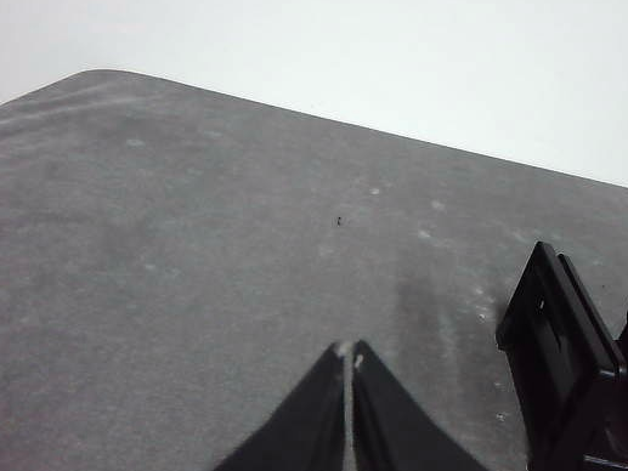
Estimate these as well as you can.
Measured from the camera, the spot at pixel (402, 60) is 672 millimeters away.
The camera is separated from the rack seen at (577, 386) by 252 millimeters.
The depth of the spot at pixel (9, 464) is 243 millimeters.
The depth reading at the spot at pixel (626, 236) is 574 millimeters.
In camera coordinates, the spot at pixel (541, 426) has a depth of 290 millimeters.
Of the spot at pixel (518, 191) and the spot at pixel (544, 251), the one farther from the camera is the spot at pixel (518, 191).
